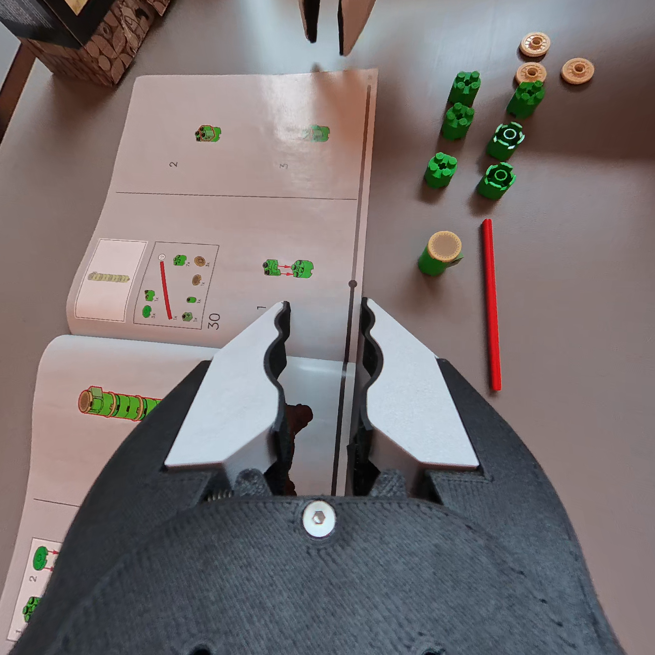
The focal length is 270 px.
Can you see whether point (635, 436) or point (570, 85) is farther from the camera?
point (570, 85)
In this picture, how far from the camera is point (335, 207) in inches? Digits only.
6.7
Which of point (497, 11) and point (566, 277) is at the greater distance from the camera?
point (497, 11)
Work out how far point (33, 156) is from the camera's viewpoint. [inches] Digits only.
7.8
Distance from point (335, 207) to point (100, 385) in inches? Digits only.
6.7
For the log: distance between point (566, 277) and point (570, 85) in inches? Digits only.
4.9
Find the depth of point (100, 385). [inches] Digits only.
6.0
